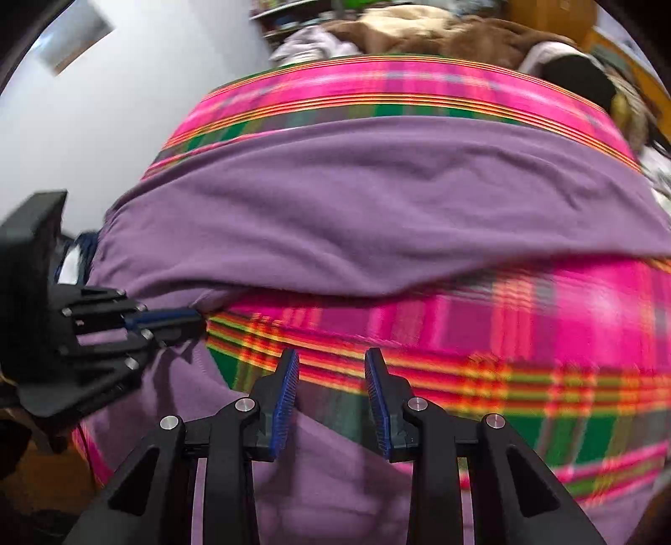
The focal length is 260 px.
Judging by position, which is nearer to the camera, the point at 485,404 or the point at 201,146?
the point at 485,404

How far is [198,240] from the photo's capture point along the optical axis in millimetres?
206

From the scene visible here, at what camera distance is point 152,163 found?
0.336 m

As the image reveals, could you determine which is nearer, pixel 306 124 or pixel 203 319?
pixel 203 319

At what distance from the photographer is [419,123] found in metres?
0.199

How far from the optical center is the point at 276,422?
0.242 ft

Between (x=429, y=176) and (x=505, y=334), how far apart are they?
0.126 meters

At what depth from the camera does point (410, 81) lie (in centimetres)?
23.6

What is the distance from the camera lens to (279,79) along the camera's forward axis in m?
0.314

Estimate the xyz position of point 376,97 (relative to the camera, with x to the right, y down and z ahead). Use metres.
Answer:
(0.048, -0.218, 0.236)

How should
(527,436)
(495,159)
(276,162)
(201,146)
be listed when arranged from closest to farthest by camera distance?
(527,436)
(495,159)
(276,162)
(201,146)

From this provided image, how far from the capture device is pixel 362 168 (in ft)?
0.630

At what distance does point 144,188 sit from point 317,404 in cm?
36.6

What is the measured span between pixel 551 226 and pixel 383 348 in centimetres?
15.5

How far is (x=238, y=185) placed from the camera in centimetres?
22.1

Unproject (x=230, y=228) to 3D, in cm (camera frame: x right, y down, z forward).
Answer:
(-8.7, -4.9, 20.0)

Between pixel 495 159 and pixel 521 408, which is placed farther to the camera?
pixel 495 159

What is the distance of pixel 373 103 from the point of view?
23.2 cm

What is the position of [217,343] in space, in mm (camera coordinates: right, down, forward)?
(-88, 42, 176)

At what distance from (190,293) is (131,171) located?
1167 millimetres

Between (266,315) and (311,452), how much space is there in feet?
0.314

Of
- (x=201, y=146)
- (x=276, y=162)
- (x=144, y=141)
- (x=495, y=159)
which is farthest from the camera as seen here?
(x=144, y=141)

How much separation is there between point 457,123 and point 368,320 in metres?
0.204
